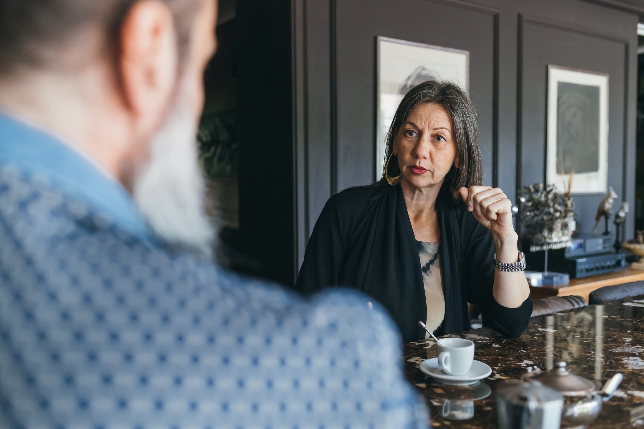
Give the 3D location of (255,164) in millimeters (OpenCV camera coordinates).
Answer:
(-437, -330, 3266)

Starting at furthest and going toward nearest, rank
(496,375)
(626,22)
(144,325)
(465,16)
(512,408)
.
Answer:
1. (626,22)
2. (465,16)
3. (496,375)
4. (512,408)
5. (144,325)

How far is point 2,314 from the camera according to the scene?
0.35 meters

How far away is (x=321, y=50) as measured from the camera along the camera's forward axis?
2.90m

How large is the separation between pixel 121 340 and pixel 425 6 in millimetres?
3409

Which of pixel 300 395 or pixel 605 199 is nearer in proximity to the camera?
pixel 300 395

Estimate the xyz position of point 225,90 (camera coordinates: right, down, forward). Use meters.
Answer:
(-0.93, -1.19, 4.77)

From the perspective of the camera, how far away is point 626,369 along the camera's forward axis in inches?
46.2

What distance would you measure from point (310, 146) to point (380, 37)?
2.80 ft

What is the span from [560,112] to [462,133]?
8.80ft

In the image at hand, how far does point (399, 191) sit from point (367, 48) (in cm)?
145

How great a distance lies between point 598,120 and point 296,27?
9.87ft

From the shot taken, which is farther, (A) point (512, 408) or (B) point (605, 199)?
(B) point (605, 199)

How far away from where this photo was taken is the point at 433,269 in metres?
1.88

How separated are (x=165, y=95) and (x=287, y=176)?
8.31 ft

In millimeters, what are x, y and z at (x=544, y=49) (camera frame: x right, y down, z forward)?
(1786, -1320, 3982)

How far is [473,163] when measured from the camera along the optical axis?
76.5 inches

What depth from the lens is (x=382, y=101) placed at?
3.12 m

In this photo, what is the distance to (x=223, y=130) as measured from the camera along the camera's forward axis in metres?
4.80

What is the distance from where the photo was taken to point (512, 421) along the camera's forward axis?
28.6 inches

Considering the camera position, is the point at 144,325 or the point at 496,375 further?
the point at 496,375

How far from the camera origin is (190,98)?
0.42 metres

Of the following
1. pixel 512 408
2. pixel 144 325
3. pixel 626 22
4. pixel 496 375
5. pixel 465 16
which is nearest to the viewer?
pixel 144 325
